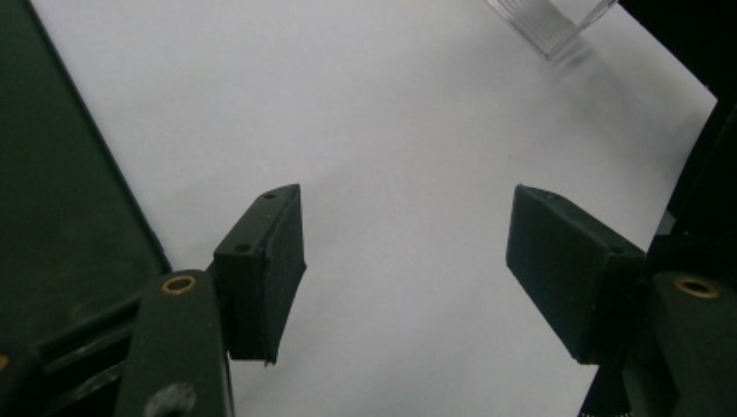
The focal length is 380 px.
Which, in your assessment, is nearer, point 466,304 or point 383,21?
point 466,304

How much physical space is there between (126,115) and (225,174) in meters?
0.049

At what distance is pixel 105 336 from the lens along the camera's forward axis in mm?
120

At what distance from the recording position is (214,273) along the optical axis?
7.3 centimetres

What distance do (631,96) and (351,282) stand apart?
35.2 cm

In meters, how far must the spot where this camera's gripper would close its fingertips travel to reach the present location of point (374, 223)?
0.077

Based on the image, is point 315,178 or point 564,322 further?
point 315,178

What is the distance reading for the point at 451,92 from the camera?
0.838 feet

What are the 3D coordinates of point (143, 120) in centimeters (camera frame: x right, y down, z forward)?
(-9.9, -3.9, 16.4)

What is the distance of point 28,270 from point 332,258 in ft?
0.345

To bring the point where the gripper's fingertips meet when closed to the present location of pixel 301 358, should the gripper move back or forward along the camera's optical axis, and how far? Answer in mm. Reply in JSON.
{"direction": "forward", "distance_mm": 36}

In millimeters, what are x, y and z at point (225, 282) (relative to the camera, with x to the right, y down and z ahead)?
(-27, 14, 72)

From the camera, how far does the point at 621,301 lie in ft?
0.240

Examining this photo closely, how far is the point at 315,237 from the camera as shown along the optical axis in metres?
0.172

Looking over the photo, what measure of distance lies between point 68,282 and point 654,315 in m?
0.156

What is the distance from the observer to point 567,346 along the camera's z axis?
81 mm

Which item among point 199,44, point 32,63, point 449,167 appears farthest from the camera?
point 449,167

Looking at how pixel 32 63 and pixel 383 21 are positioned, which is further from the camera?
pixel 383 21

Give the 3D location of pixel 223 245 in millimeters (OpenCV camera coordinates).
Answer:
(-28, 7, 73)

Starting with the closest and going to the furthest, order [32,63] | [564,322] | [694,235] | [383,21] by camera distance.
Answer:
[564,322] → [32,63] → [383,21] → [694,235]

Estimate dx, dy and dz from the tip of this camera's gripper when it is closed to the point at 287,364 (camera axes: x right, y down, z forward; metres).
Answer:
(-0.041, 0.058, 0.034)

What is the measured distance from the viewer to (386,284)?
176 mm

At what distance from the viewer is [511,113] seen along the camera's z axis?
27.3cm

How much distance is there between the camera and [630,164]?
307mm

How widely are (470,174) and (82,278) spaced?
0.193 metres

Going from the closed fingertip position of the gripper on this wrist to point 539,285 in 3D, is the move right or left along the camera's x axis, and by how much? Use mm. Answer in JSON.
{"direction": "right", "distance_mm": 32}

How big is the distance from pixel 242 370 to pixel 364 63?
0.184m
